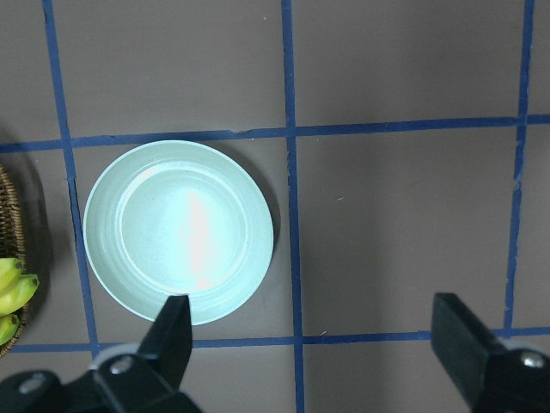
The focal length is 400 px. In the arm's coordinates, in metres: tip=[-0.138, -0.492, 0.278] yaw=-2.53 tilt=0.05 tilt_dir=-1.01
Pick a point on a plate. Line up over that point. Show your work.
Plate: pixel (178, 223)
Where the gripper would land: (297, 199)
Gap right in the picture ≈ -0.130 m
Gap up in the picture ≈ -0.023 m
Picture right, in the arm's axes = (cos(yaw), sin(yaw)) = (cos(-2.53), sin(-2.53)) = (-0.819, -0.574)
Picture up, in the arm's axes = (-sin(yaw), cos(yaw)) = (0.574, -0.819)
Move = gap right × picture right + gap up × picture up = -0.130 × (-0.819, -0.574) + (-0.023) × (0.574, -0.819) = (0.093, 0.093) m
New position = tip + move = (-0.138, -0.492) + (0.093, 0.093) = (-0.045, -0.399) m
Length of the move = √(0.093² + 0.093²) = 0.132 m
Lined up to begin with (within 0.02 m)? 0.132 ≥ 0.02, so no
